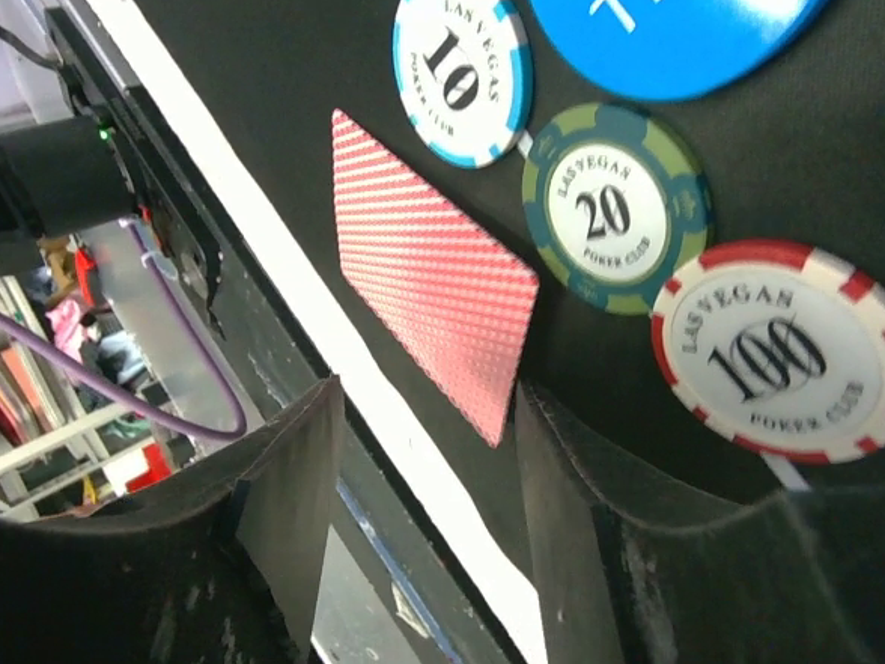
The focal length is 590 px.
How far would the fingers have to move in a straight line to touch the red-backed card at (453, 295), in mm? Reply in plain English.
The gap is 26 mm.
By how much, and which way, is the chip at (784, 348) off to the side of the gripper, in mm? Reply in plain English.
58 mm to the right, approximately.
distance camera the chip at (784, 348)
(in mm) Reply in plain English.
Around 92 mm.
